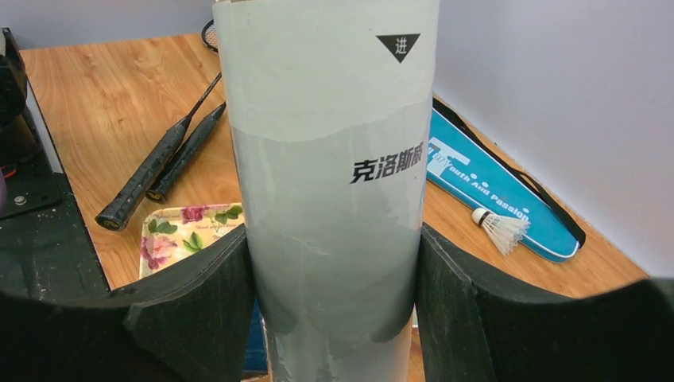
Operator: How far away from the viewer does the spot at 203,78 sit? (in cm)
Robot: 62.5 cm from the camera.
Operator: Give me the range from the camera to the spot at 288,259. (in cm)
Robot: It's roughly 9.7 cm from the lens.
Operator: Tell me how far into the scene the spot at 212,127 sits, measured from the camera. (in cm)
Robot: Roughly 52.7 cm.
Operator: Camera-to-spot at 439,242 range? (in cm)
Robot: Around 11.3 cm.
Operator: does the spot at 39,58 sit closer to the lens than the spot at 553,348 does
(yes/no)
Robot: no
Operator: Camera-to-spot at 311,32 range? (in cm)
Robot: The depth is 7.0 cm.
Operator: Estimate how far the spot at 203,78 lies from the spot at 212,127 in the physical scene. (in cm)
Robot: Straight line: 15.5 cm.
